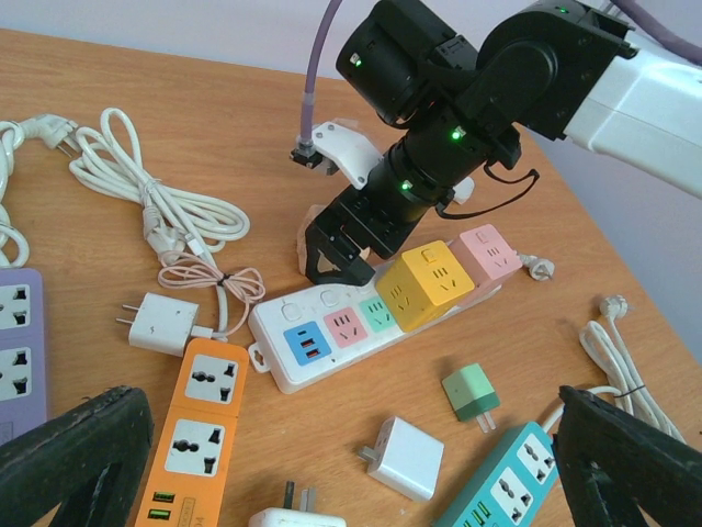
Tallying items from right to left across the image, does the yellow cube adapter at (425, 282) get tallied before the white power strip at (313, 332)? Yes
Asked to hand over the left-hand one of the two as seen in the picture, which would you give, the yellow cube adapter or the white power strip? The white power strip
